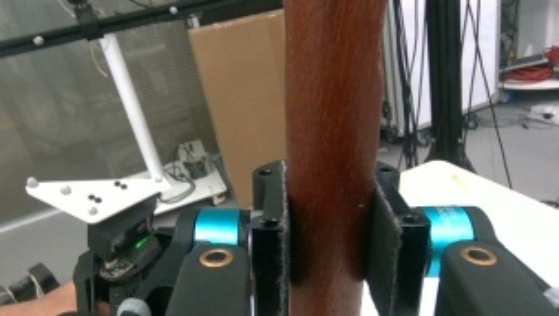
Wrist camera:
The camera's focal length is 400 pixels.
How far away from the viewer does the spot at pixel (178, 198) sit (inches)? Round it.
83 in
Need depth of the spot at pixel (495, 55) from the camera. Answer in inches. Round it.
96 in
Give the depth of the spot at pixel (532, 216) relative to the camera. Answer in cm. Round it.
54 cm
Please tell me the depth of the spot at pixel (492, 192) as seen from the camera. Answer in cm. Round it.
62 cm
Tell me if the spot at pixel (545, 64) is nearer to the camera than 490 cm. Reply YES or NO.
YES
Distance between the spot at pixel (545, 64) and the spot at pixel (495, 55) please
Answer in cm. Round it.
48 cm
